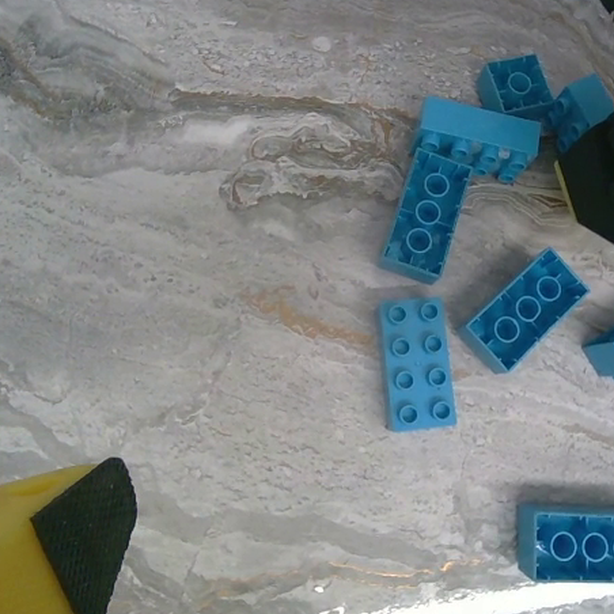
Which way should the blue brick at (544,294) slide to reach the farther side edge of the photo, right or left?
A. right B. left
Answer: B
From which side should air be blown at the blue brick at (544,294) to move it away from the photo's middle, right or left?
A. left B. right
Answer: A
